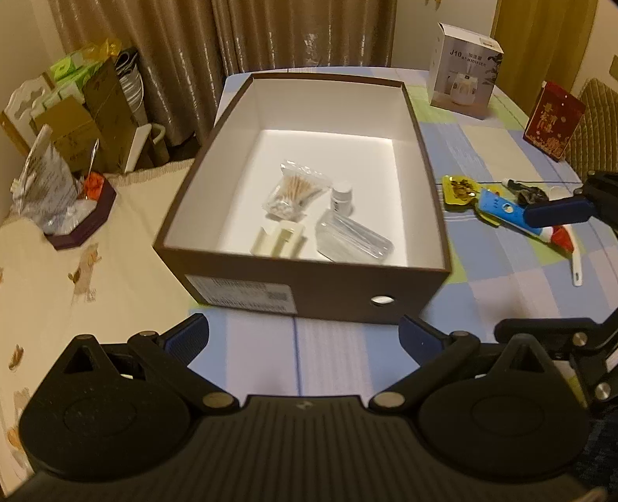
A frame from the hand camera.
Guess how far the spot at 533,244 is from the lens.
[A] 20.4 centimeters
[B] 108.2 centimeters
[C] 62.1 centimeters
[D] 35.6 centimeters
[D]
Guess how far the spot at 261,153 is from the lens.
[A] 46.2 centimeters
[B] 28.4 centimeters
[A]
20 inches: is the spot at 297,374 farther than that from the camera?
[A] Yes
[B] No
[B]
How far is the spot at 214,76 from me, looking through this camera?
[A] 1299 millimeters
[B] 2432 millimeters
[A]
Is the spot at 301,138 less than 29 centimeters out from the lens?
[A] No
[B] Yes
[A]
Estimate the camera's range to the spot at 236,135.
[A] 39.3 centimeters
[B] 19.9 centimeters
[A]
